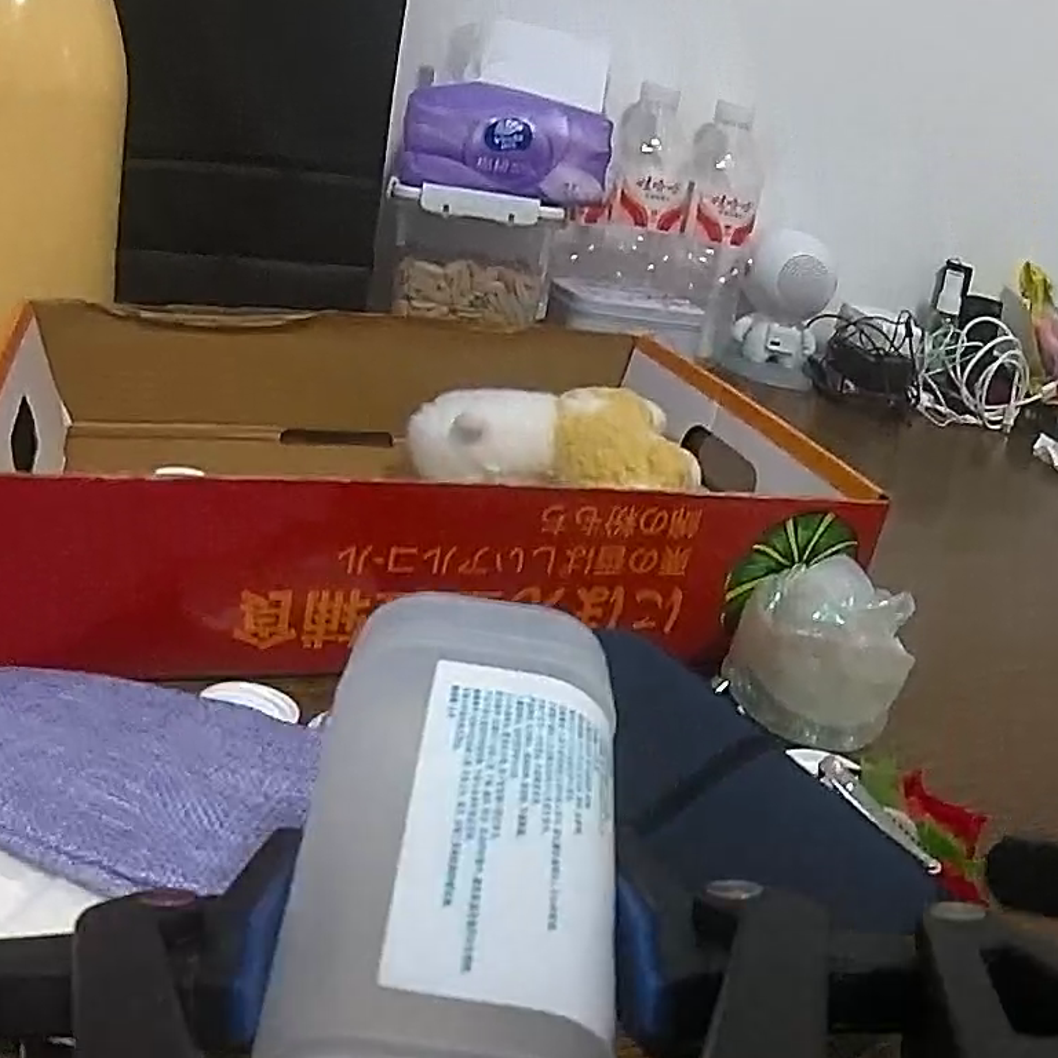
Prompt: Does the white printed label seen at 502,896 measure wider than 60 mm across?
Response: No

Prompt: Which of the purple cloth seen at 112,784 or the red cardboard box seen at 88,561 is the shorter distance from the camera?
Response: purple cloth

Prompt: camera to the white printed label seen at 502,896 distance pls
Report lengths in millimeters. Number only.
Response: 112

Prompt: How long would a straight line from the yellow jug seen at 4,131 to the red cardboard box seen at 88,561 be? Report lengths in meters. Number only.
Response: 0.300

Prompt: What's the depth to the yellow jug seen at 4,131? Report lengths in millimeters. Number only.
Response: 445

